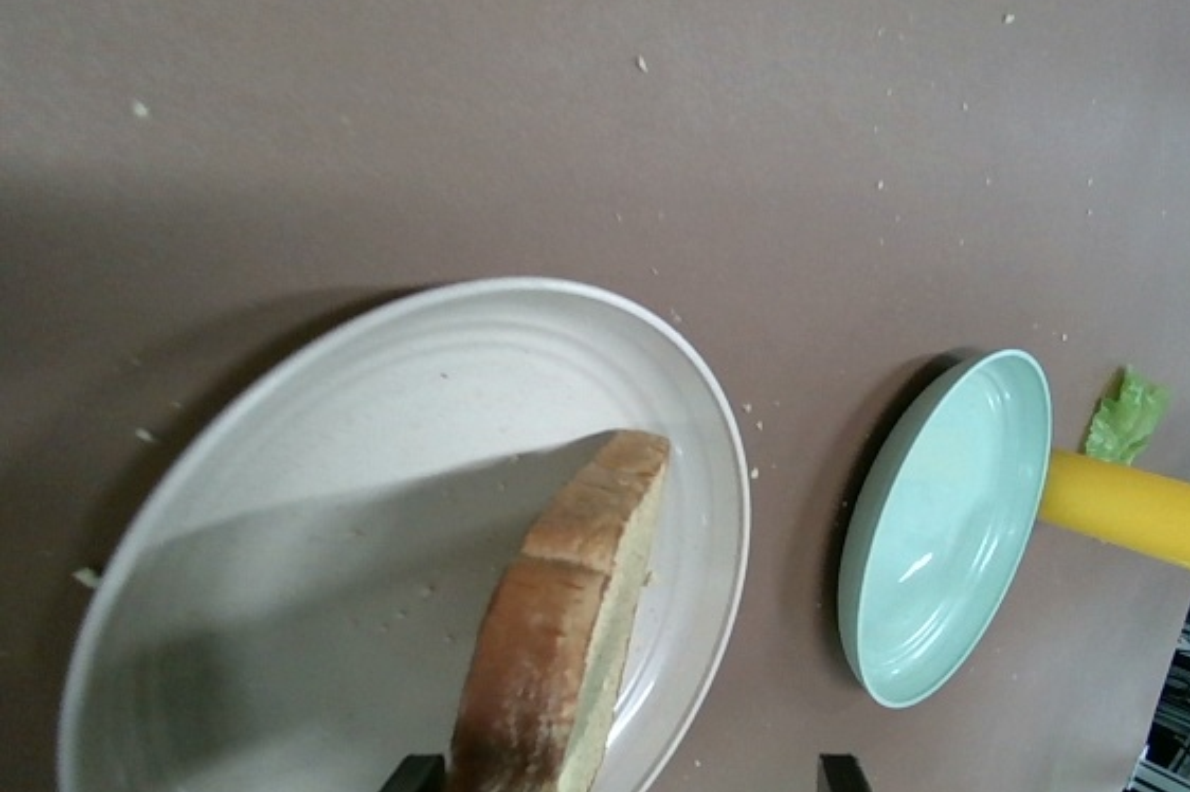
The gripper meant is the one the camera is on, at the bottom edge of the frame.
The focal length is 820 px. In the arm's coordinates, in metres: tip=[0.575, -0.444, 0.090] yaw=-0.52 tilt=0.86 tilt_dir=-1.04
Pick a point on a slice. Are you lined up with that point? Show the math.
Slice: pixel (538, 699)
Where the gripper would land, going straight down: (406, 605)
Offset right in the picture ~ -0.017 m, ignoring height (the point only appears right of the landing spot because of the viewpoint)
Offset up in the picture ~ 0.032 m, ignoring height (the point only appears below the landing spot because of the viewpoint)
Picture right, in the arm's axes = (cos(yaw), sin(yaw)) = (cos(-0.52), sin(-0.52)) = (0.868, -0.497)
Picture up, in the arm's axes = (-sin(yaw), cos(yaw)) = (0.497, 0.868)
Move = offset right * picture right + offset up * picture up = -0.017 * (0.868, -0.497) + 0.032 * (0.497, 0.868) = (0.001, 0.036) m
New position = tip + move = (0.575, -0.444) + (0.001, 0.036) = (0.576, -0.408) m
Distance to move = sqrt(0.001**2 + 0.036**2) = 0.036 m
Lined up (within 0.02 m)? 0.036 >= 0.02, so no
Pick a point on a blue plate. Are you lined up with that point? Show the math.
Blue plate: pixel (943, 519)
Where the gripper would land, going straight down: (406, 605)
Offset right in the picture ~ 0.315 m
Offset up in the picture ~ -0.108 m, ignoring height (the point only appears above the landing spot because of the viewpoint)
Picture right, in the arm's axes = (cos(yaw), sin(yaw)) = (cos(-0.52), sin(-0.52)) = (0.868, -0.497)
Picture up, in the arm's axes = (-sin(yaw), cos(yaw)) = (0.497, 0.868)
Move = offset right * picture right + offset up * picture up = 0.315 * (0.868, -0.497) + (-0.108) * (0.497, 0.868) = (0.220, -0.250) m
New position = tip + move = (0.575, -0.444) + (0.220, -0.250) = (0.795, -0.694) m
Distance to move = sqrt(0.220**2 + (-0.250)**2) = 0.333 m
Lined up (within 0.02 m)? 0.333 >= 0.02, so no
